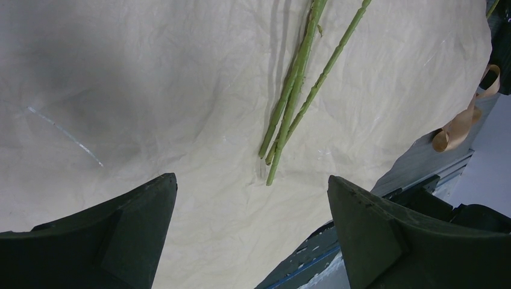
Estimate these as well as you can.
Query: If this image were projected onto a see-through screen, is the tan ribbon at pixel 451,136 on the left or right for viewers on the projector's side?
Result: right
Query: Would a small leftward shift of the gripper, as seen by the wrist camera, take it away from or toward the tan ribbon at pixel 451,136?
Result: away from
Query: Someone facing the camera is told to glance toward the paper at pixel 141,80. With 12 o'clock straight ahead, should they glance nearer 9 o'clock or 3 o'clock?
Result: 3 o'clock
